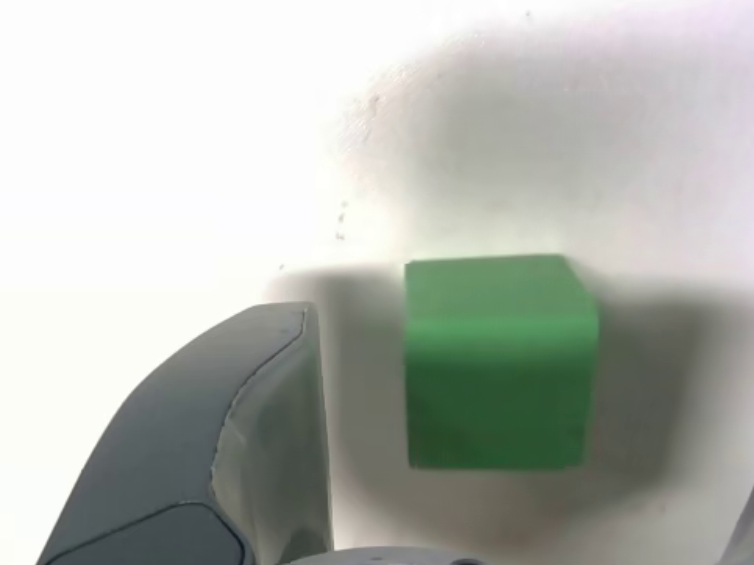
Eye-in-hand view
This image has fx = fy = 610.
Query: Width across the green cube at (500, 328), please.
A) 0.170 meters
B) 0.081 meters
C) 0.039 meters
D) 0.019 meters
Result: C)
